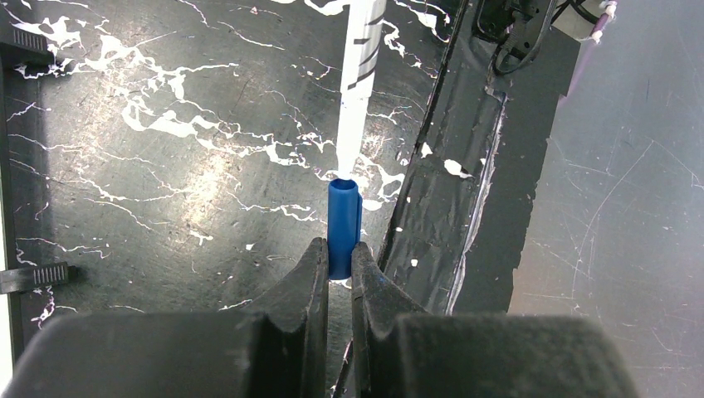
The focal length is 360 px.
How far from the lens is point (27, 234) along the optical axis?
23.2 cm

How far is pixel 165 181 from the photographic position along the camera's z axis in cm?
25.6

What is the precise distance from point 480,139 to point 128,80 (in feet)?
0.949

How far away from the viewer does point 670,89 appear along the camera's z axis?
387 mm

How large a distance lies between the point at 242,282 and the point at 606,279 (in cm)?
33.5

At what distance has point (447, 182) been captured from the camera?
0.313 meters

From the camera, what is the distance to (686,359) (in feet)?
1.160

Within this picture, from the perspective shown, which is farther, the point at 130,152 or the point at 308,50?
the point at 308,50

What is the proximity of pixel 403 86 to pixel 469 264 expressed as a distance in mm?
163

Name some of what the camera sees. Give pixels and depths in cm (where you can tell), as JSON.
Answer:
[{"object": "white barrel", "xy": [359, 82]}, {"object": "blue cap", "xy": [344, 222], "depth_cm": 13.2}]

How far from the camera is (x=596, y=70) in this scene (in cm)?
36.4

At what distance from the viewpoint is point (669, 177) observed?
37.4cm

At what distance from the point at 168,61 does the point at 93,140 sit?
78mm

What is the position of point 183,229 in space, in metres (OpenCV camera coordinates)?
(-0.115, 0.019, 0.255)

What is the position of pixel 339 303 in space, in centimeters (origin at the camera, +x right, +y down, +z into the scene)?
(-0.5, 7.8, 27.8)

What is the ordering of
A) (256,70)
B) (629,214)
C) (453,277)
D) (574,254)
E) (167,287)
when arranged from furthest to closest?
(629,214) → (574,254) → (453,277) → (256,70) → (167,287)

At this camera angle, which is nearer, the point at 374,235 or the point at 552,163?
the point at 374,235

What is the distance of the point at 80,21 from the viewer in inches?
9.99
